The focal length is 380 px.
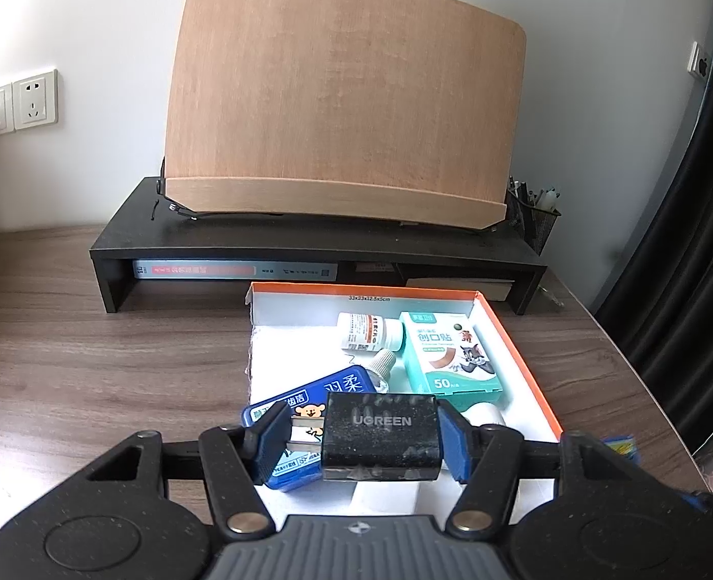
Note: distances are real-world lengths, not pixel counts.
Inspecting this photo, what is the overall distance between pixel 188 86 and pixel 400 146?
0.231m

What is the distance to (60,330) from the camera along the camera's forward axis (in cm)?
29.8

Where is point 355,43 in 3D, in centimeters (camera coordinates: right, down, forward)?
(-0.2, -25.6, 33.3)

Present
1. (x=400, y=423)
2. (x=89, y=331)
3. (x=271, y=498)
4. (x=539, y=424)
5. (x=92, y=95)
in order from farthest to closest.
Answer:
(x=92, y=95)
(x=89, y=331)
(x=539, y=424)
(x=271, y=498)
(x=400, y=423)

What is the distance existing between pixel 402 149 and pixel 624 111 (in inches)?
20.10

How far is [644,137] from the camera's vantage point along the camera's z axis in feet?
1.839

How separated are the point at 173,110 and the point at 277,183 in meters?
0.136

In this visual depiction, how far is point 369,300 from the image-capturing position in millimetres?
359

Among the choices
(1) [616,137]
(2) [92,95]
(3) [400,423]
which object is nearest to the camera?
(3) [400,423]

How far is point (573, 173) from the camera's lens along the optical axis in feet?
1.944

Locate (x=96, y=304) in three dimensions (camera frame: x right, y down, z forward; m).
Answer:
(-0.280, 0.010, 0.338)

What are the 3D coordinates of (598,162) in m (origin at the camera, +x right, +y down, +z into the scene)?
(0.455, -0.252, 0.585)

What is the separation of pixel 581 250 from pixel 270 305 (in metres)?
0.674

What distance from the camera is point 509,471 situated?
0.072 metres

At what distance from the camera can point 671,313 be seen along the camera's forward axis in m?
0.577

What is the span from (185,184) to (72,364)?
0.667ft

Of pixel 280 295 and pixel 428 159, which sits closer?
pixel 280 295

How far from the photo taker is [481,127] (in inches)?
15.51

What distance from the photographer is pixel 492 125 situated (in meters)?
0.395

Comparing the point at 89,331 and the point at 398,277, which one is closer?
the point at 89,331

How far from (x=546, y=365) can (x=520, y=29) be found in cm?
40.8

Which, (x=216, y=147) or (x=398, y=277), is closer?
(x=216, y=147)

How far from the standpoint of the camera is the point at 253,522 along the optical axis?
57mm
